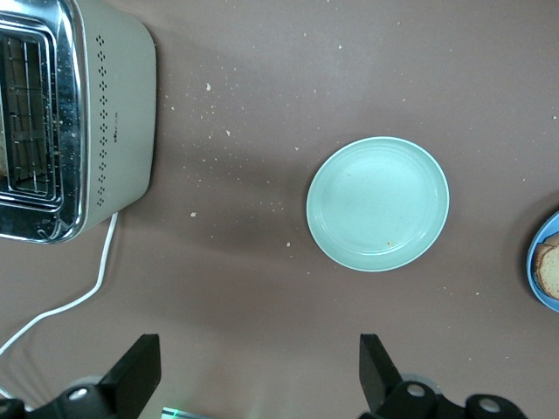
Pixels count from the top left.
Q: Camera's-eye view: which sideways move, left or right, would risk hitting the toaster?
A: Left.
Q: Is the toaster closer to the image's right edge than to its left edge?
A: No.
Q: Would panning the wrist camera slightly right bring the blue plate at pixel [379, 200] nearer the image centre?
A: Yes.
